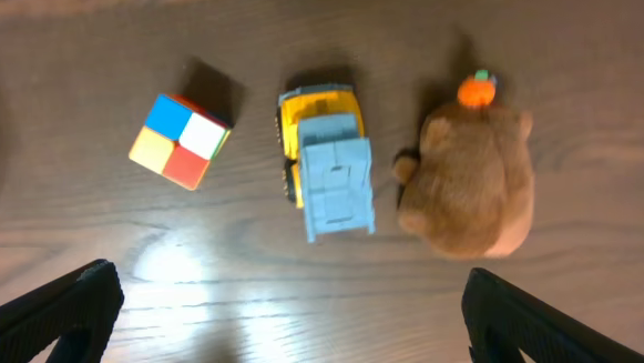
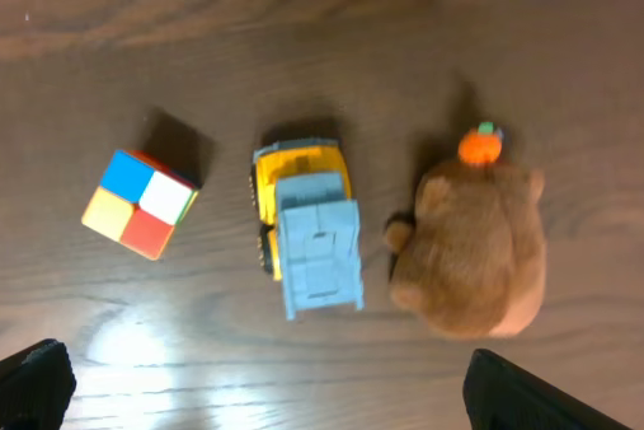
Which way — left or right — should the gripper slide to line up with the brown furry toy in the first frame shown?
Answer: Right
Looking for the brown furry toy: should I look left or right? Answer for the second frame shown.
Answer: Right
